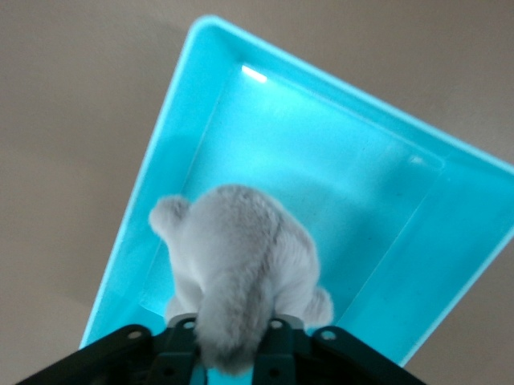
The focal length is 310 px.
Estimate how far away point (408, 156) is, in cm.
29.2
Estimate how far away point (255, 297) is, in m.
0.136
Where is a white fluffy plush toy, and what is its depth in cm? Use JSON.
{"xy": [245, 265], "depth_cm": 14.8}
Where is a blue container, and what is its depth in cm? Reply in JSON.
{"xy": [405, 208], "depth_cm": 30.8}
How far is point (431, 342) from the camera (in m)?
0.353
